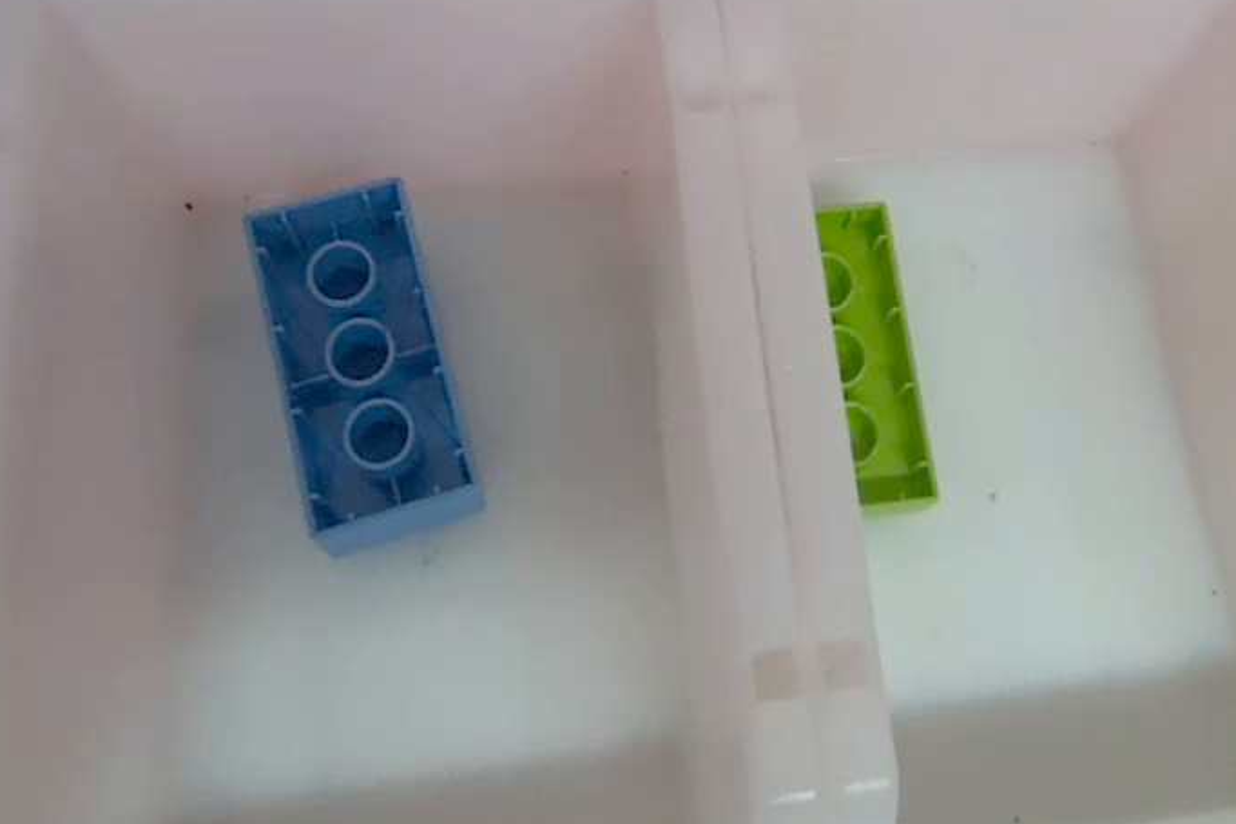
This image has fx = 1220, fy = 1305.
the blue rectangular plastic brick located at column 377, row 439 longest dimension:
2.6 in
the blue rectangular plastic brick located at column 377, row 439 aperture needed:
1.2 in
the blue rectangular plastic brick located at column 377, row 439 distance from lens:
9.3 in
